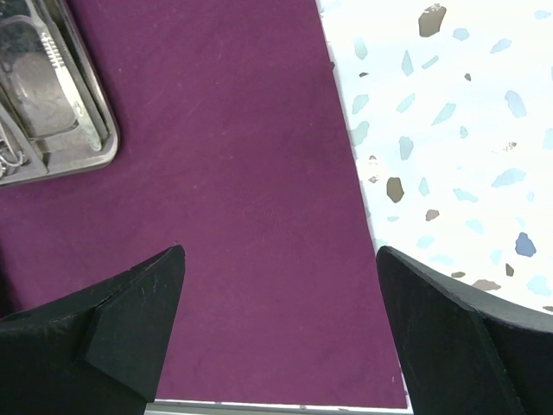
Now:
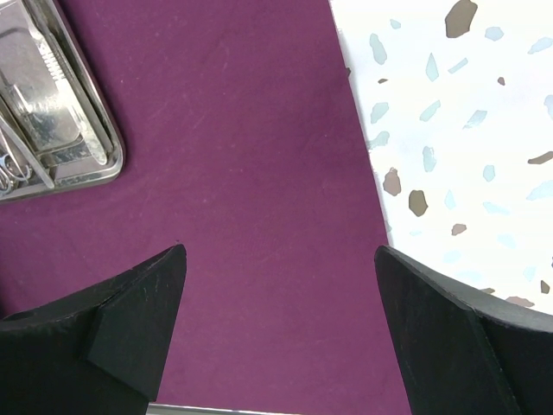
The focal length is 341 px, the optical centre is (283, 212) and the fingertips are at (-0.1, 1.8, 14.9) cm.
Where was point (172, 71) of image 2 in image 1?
[168, 61]
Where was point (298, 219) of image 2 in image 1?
[284, 204]
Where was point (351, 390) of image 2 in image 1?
[332, 376]
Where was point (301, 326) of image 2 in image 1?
[284, 312]
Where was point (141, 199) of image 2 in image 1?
[133, 185]
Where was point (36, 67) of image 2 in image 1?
[36, 54]
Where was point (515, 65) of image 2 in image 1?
[479, 62]
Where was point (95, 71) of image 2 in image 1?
[94, 59]
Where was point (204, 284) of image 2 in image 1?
[191, 271]
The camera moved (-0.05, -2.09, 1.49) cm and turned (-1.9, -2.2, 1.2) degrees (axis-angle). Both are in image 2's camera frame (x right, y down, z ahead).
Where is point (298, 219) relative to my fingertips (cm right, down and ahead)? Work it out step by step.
Same point in image 1: (284, 204)
Lens distortion: small
With the camera's turn undone = (284, 204) rotated by (1.9, 2.2, -1.2) degrees = (297, 193)
Parallax in y = 193 - 219 = -26 px
Pixels from centre = 193 - 212 = -19 px
Depth = (focal length · move down - pixels from centre · move ahead) / parallax = (341 · (-2.09) - (-19) · 1.49) / (-26) = (-712.69 - (-28.31)) / (-26) = -684.38 / (-26) = 26.3 cm
Right of the camera = (x - centre x) · depth / focal length = (298 - 283) · 26.3 / 341 = 1.2 cm
Down from the camera = (y - centre y) · depth / focal length = (219 - 212) · 26.3 / 341 = 0.5 cm
From the fingertips = (right, down, depth) - fingertips = (1.2, 0.5, 26.3) - (-0.1, 1.8, 14.9) = (1.3, -1.3, 11.4) cm
If I closed now, would that point be between the fingertips? no
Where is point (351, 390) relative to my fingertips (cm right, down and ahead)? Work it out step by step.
Same point in image 1: (332, 376)
Lens distortion: small
With the camera's turn undone = (332, 376) rotated by (1.9, 2.2, -1.2) degrees = (348, 362)
Parallax in y = 362 - 390 = -28 px
Pixels from centre = 362 - 212 = 150 px
Depth = (focal length · move down - pixels from centre · move ahead) / parallax = (341 · (-2.09) - 150 · 1.49) / (-28) = (-712.69 - 223.5) / (-28) = -936.19 / (-28) = 33.4 cm
Right of the camera = (x - centre x) · depth / focal length = (351 - 283) · 33.4 / 341 = 6.7 cm
Down from the camera = (y - centre y) · depth / focal length = (390 - 212) · 33.4 / 341 = 17.4 cm
From the fingertips = (right, down, depth) - fingertips = (6.7, 17.4, 33.4) - (-0.1, 1.8, 14.9) = (6.8, 15.6, 18.5) cm
If I closed now, would that point be between the fingertips? no
